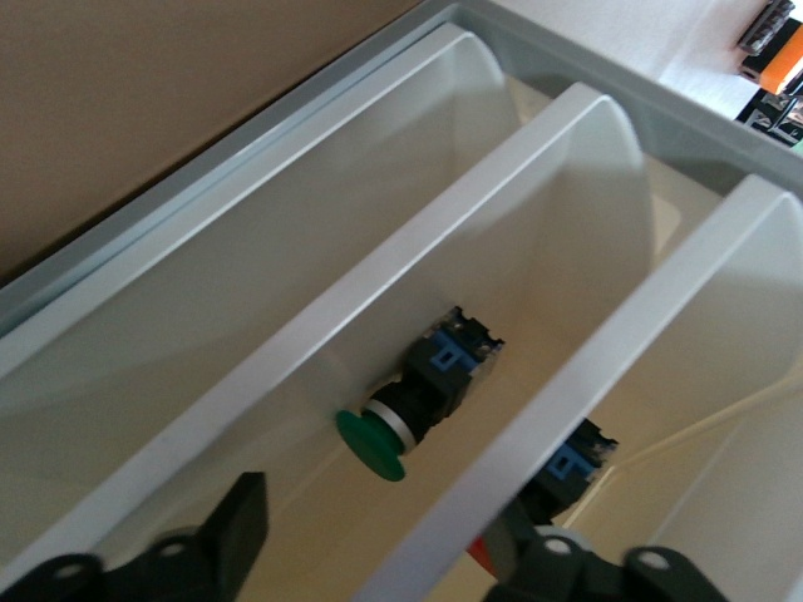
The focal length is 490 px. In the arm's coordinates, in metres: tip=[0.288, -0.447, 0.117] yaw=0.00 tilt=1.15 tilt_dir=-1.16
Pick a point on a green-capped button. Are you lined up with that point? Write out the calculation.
Green-capped button: pixel (389, 445)
Going straight down, the gripper lands at: (308, 413)
Offset right in the picture: about 0.018 m
Offset up in the picture: about -0.038 m
Picture right, in the arm's axes = (cos(yaw), sin(yaw)) = (cos(0.00), sin(0.00)) = (1.000, 0.000)
Picture up, in the arm's axes = (-sin(yaw), cos(yaw)) = (0.000, 1.000)
Move = offset right * picture right + offset up * picture up = 0.018 * (1.000, 0.000) + (-0.038) * (0.000, 1.000) = (0.018, -0.038) m
Goal = tip + move = (0.288, -0.447) + (0.018, -0.038) = (0.306, -0.485) m
Distance to move = sqrt(0.018^2 + (-0.038)^2) = 0.042 m
Lined up (within 0.02 m)? 0.042 >= 0.02, so no
